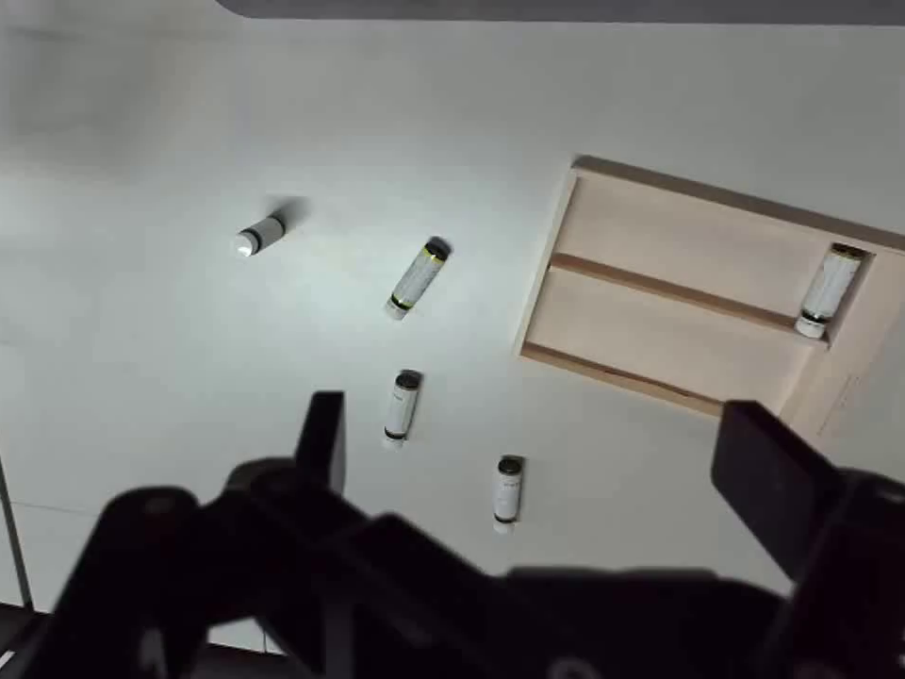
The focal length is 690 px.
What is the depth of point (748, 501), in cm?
14.7
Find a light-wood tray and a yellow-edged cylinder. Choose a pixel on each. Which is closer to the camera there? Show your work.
Light-wood tray: at (859, 331), depth ≈ 57.2 cm
Yellow-edged cylinder: at (417, 277), depth ≈ 64.3 cm
Comparison: 57.2 < 64.3
Answer: light-wood tray
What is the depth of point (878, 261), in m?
0.551
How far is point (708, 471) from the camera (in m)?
0.675
